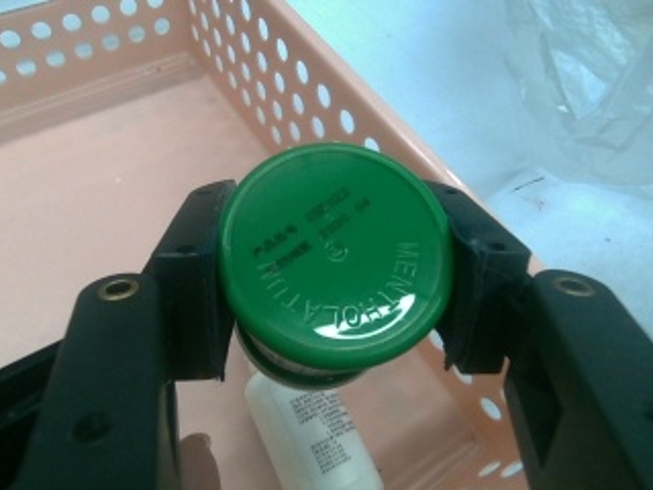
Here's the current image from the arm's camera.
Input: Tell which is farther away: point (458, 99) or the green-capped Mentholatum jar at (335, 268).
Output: Point (458, 99).
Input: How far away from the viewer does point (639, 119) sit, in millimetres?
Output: 275 millimetres.
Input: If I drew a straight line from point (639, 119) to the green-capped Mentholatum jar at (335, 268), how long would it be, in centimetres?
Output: 29.0 centimetres.
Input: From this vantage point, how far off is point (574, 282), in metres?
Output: 0.064 metres.
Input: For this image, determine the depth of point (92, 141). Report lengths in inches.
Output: 8.9 inches.
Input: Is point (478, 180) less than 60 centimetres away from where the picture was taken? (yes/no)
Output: Yes.
